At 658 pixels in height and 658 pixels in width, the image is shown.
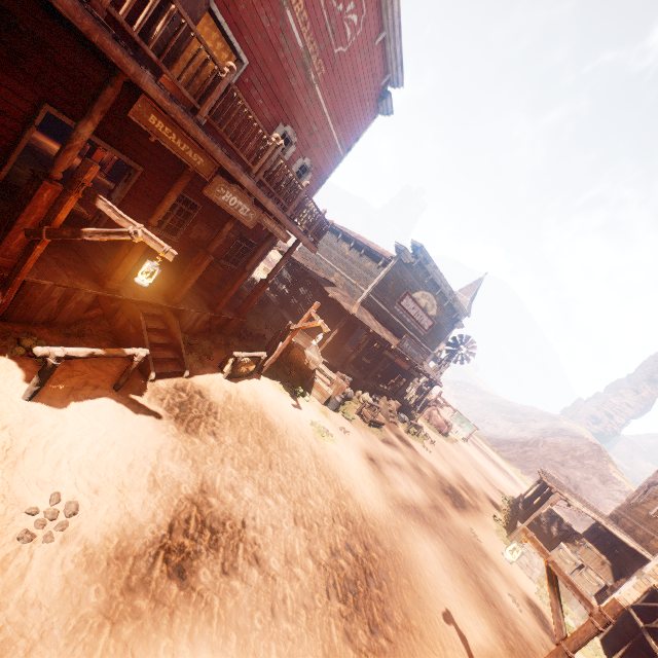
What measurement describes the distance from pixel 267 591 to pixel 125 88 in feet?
34.1

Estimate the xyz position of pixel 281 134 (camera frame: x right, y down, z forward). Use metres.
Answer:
(-1.68, -6.87, 11.59)

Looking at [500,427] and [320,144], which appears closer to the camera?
[320,144]

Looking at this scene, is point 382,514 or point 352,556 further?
point 382,514

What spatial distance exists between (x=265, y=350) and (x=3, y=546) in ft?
37.2

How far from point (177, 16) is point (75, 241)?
5.33m

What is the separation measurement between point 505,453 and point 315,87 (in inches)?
2516

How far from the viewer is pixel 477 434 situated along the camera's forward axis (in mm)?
63031

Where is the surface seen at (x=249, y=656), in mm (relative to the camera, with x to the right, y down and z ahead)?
(-1017, 4180, 4199)

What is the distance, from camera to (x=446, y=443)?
28.6m

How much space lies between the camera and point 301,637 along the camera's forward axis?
490 cm

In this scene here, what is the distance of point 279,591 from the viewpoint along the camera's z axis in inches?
207

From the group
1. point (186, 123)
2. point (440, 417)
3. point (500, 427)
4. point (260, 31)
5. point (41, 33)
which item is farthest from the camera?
point (500, 427)

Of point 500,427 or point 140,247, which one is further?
point 500,427

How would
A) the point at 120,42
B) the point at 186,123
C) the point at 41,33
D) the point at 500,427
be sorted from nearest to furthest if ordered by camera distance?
1. the point at 120,42
2. the point at 186,123
3. the point at 41,33
4. the point at 500,427

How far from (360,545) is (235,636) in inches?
166

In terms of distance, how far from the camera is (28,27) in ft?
18.7

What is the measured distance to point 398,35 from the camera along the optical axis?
484 inches

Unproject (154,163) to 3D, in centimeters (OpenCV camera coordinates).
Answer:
(-477, -452, 901)

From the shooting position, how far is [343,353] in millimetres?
22781

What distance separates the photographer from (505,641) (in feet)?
28.9

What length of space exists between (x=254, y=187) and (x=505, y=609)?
14.4m

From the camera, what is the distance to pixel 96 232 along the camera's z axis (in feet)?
15.3
